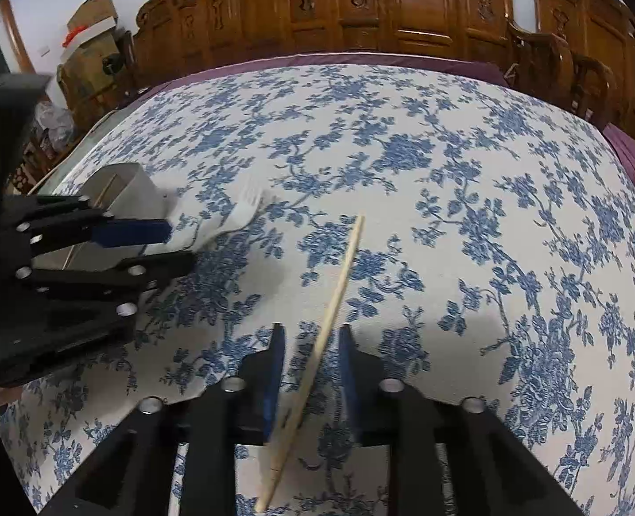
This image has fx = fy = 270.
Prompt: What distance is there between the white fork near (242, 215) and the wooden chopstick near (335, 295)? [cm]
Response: 10.0cm

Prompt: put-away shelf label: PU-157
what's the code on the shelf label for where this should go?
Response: PU-157

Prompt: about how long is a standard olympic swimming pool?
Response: 50 metres

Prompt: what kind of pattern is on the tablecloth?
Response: it has a blue floral pattern on a white background.

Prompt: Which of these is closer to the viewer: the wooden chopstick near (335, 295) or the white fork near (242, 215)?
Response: the wooden chopstick

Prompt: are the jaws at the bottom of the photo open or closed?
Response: open

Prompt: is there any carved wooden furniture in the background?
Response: yes, there's carved wooden furniture behind the table.

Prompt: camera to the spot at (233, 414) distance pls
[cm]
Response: 6.5cm

